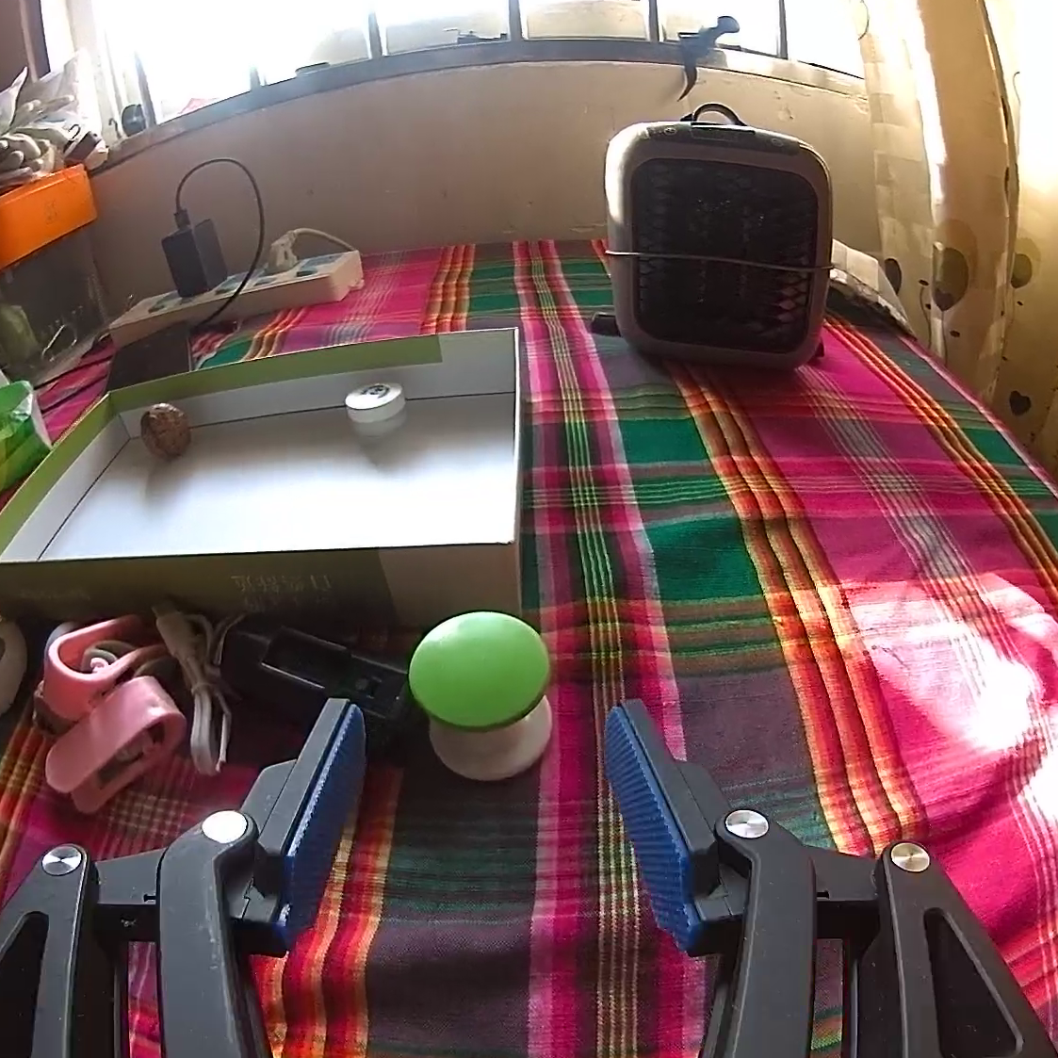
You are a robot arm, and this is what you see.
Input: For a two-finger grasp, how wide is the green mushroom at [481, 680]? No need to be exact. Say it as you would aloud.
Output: Thirty millimetres
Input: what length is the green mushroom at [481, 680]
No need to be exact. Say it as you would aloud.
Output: Forty-four millimetres
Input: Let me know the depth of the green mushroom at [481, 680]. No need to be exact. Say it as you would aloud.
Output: One hundred thirty millimetres
